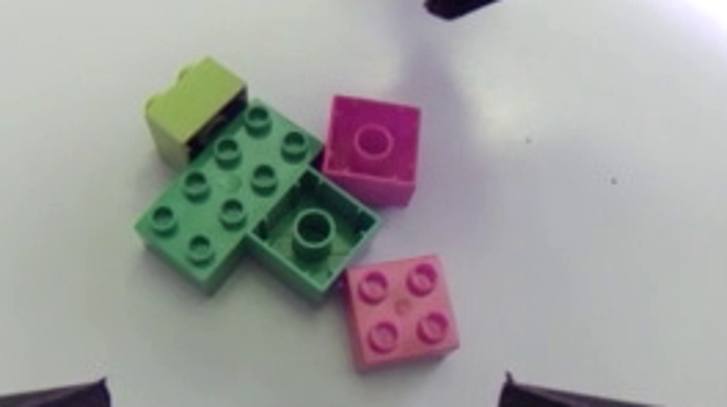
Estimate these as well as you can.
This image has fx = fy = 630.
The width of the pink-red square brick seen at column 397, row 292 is 33 millimeters.
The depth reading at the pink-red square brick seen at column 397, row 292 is 194 millimeters.
